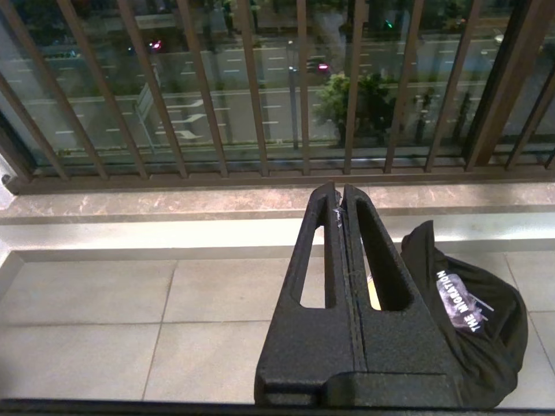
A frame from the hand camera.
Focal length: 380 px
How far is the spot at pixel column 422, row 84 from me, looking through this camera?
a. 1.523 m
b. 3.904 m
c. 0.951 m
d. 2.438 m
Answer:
c.
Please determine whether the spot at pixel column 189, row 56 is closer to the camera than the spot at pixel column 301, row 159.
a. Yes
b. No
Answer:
a.
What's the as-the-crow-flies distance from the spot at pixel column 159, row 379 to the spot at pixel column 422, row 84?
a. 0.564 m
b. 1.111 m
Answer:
b.
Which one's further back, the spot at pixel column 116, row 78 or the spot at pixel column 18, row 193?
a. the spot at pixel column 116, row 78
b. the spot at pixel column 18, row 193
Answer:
b.
